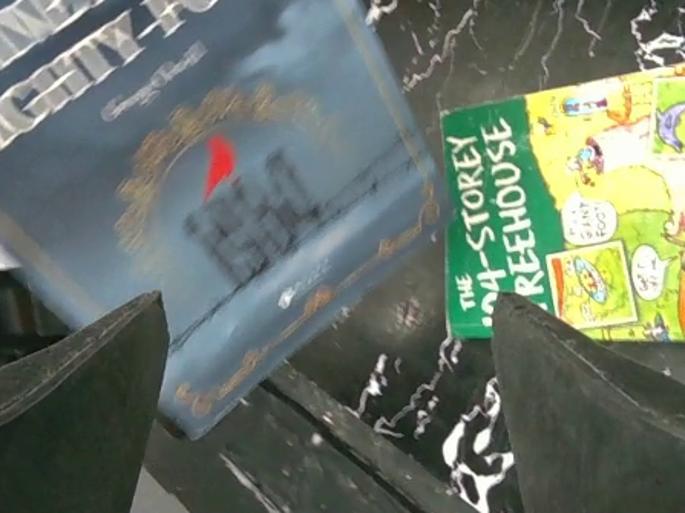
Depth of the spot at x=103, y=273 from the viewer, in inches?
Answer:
Approx. 9.1 in.
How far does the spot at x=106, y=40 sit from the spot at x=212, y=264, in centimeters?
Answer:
Approx. 8.9 cm.
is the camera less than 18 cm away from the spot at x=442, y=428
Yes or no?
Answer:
No.
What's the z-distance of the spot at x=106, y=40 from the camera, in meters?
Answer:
Approx. 0.194 m.
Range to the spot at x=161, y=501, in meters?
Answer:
Approx. 0.542 m.
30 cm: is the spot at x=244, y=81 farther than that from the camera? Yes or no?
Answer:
No.
